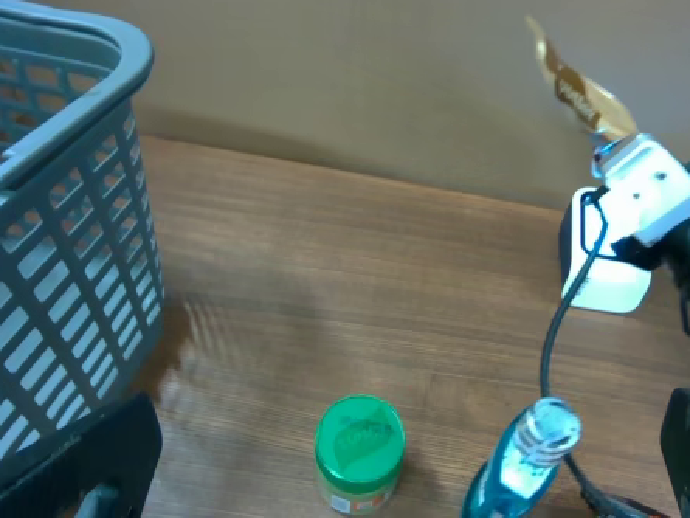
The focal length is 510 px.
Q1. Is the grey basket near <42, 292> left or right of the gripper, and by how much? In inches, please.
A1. The side-to-side move that centers the gripper on the grey basket near <42, 292> is 8.7 inches left.

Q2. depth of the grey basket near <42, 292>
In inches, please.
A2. In camera coordinates, the grey basket near <42, 292> has a depth of 11.7 inches.

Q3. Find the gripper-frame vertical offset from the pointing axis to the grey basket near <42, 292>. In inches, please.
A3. The up/down move of the end effector in its own frame that lines it up with the grey basket near <42, 292> is 3.4 inches down.

